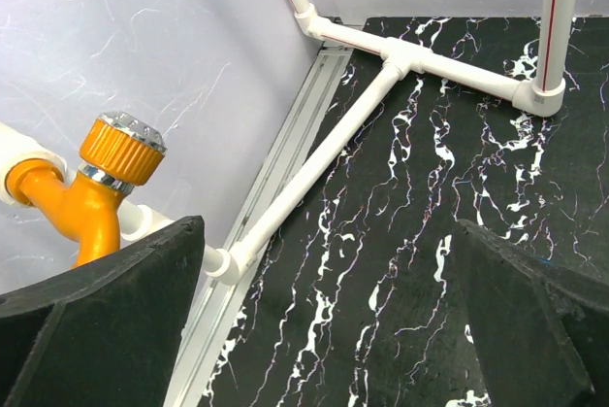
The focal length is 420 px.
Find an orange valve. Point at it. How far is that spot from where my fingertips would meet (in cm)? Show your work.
Where the fingertips would meet: pixel (326, 228), depth ≈ 14.9 cm
Orange valve: pixel (121, 149), depth ≈ 20.7 cm
Ahead = object depth − fingertip depth = 20.7 − 14.9 = 5.8 cm
Right of the fingertips ≈ -10.2 cm
Down from the fingertips ≈ -3.2 cm
Distance = √(ahead² + right² + down²) = √(5.8² + (-10.2)² + (-3.2)²) = 12.2 cm
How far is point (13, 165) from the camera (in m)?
0.24
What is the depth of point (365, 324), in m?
0.43
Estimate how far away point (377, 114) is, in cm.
56.2
